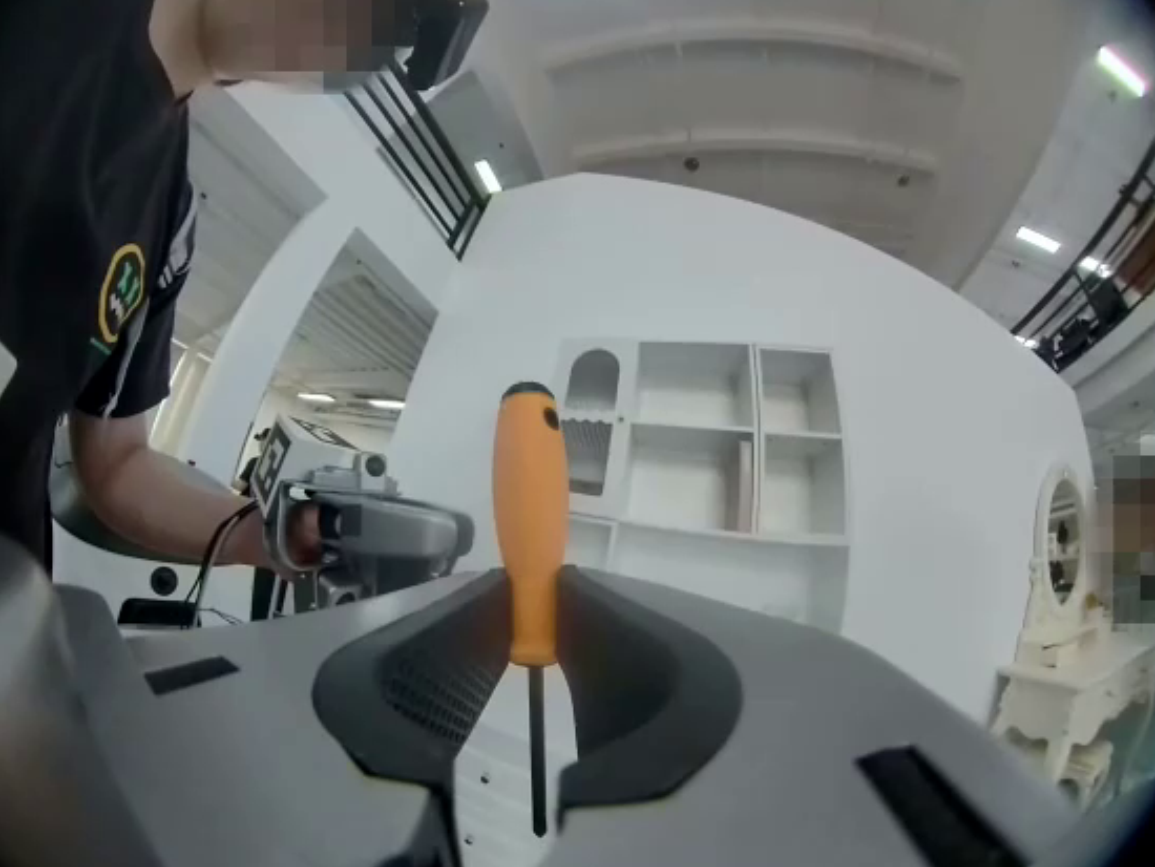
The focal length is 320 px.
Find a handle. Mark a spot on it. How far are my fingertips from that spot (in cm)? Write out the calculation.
Where the fingertips would meet: pixel (528, 560), depth ≈ 10.7 cm
Handle: pixel (532, 515), depth ≈ 10.5 cm
Forward = object depth - fingertip depth = 10.5 - 10.7 = -0.2 cm
Right of the fingertips ≈ 0.2 cm
Down from the fingertips ≈ -1.8 cm
Total distance = √(forward² + right² + down²) = √((-0.2)² + 0.2² + (-1.8)²) = 1.8 cm
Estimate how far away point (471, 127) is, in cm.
345.0
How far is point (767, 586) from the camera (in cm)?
90.0
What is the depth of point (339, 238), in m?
1.300
